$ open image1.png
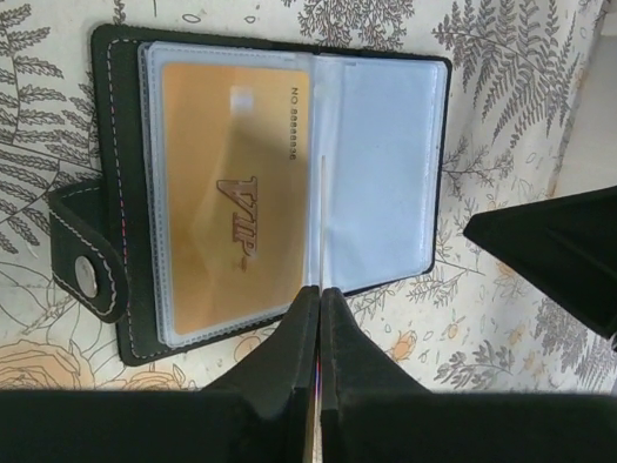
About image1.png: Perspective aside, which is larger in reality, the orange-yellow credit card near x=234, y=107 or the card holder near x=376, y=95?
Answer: The card holder
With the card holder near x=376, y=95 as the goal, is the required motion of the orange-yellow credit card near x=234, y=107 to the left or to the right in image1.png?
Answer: Right
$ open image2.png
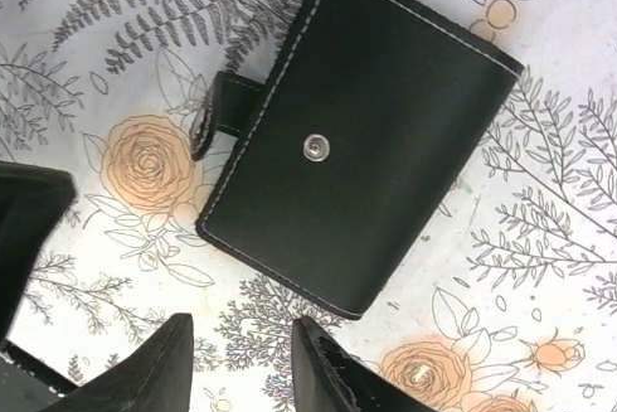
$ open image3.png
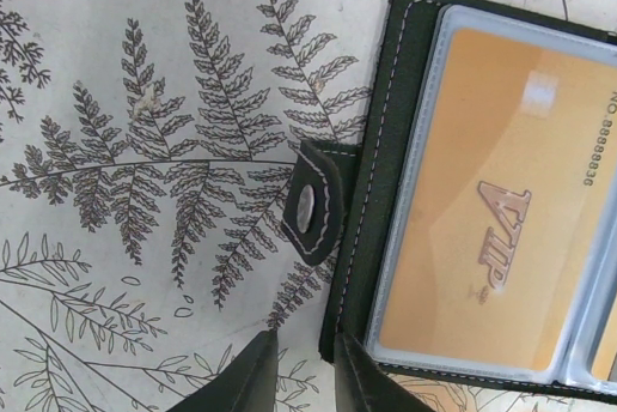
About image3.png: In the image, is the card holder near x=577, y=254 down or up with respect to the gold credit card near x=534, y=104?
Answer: Down
